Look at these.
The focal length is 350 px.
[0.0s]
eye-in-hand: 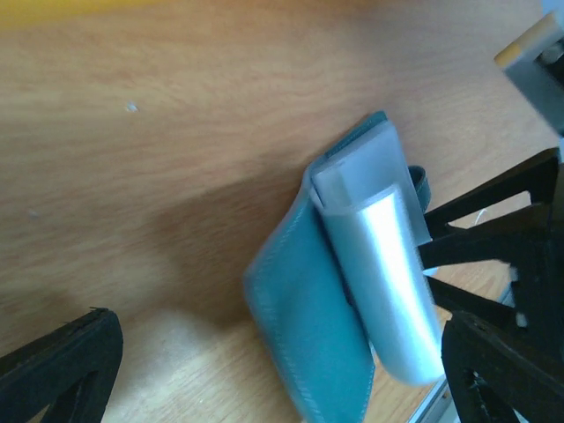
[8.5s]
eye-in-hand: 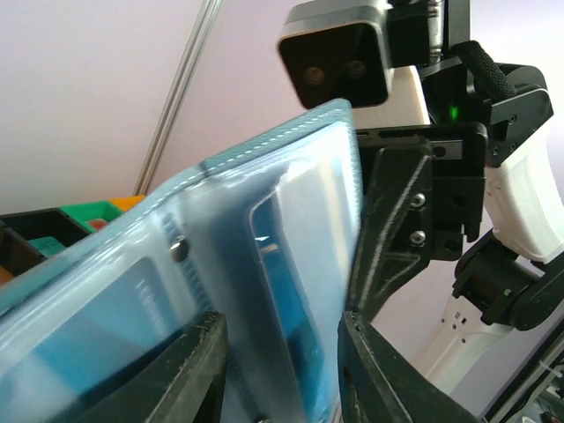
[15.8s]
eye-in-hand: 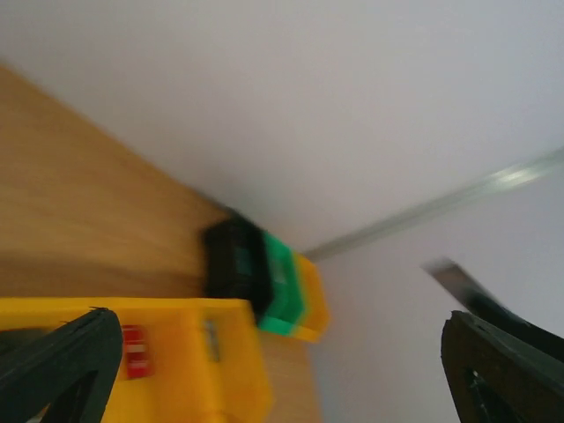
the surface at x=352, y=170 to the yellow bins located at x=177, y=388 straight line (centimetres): 48.5
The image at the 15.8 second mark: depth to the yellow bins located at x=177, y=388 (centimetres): 37.3
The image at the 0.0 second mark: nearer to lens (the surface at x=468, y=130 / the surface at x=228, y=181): surface at x=228, y=181
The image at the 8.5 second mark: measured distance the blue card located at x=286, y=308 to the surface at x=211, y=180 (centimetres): 4.4
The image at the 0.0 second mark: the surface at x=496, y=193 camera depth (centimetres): 18.5
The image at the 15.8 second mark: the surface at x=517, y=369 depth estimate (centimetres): 6.5
